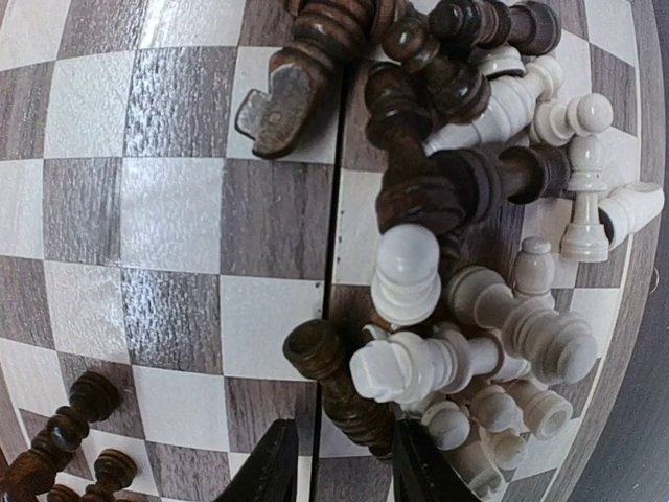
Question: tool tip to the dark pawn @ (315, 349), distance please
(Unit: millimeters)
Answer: Roughly 34 mm.

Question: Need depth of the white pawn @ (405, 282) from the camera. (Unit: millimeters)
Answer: Roughly 62 mm.

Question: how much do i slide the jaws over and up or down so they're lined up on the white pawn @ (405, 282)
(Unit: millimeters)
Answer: Right by 10 mm, up by 57 mm.

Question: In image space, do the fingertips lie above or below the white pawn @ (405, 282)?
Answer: Below.

